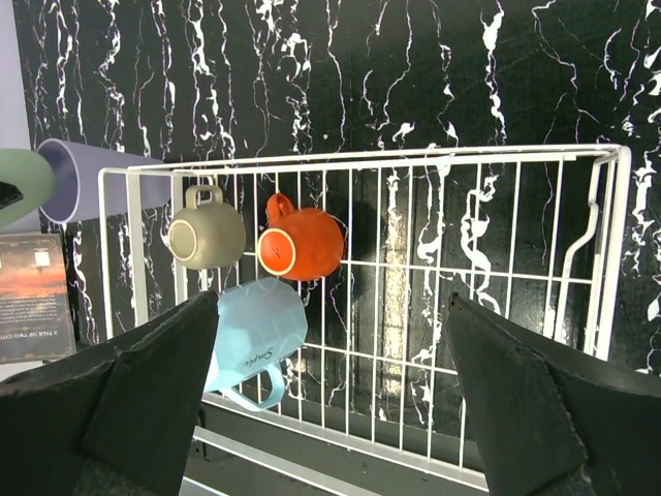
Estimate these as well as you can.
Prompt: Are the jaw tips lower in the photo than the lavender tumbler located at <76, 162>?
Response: yes

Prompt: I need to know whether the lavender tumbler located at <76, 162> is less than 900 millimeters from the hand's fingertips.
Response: yes

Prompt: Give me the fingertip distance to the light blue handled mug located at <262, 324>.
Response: about 196 millimeters

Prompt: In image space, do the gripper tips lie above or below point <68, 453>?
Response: above

